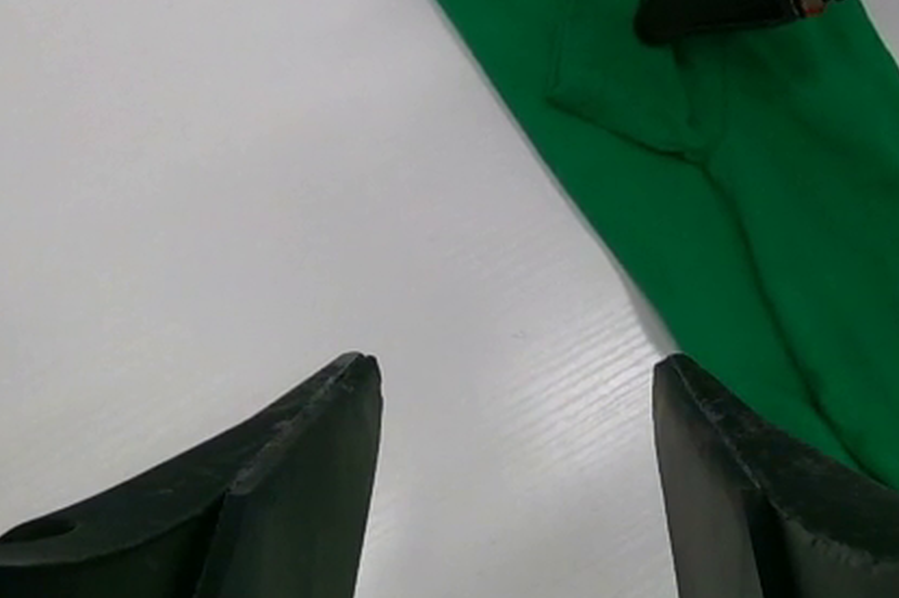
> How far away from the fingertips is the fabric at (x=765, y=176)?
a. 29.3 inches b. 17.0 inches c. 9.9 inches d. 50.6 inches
c
